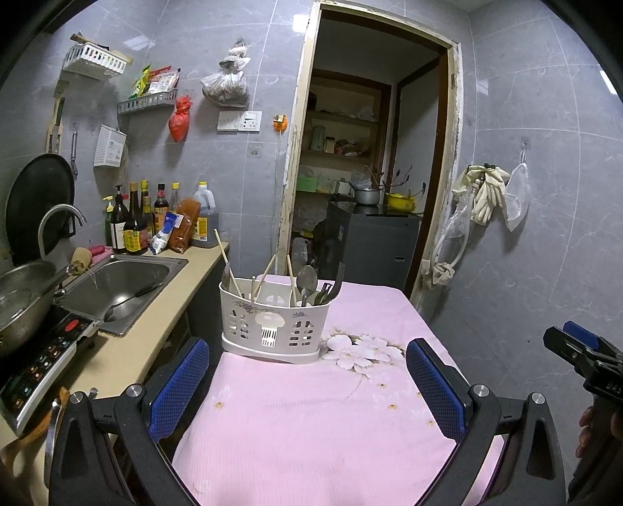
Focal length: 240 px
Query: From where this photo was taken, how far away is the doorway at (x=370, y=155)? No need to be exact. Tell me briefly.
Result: The doorway at (x=370, y=155) sits 80 inches from the camera.
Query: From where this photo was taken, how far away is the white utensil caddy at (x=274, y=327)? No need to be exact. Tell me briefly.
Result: The white utensil caddy at (x=274, y=327) sits 15 inches from the camera.
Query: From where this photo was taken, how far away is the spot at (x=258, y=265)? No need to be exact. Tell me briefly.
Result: The spot at (x=258, y=265) sits 40 inches from the camera.
